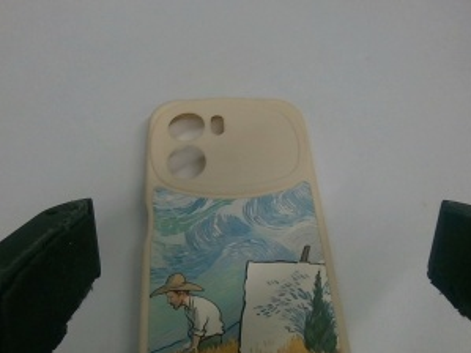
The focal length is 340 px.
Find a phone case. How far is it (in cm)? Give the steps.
Location: (238, 252)
Edge pixels: (147, 237), (328, 237)
Size in pixels = 328 − 147 = 181 px
Actual size ≈ 8.2 cm
Depth = focal length × actual size / size in pixels = 340 × 8.2 / 181 = 15.4 cm
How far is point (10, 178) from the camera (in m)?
0.172
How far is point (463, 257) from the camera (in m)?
0.078
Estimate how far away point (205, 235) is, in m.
0.154
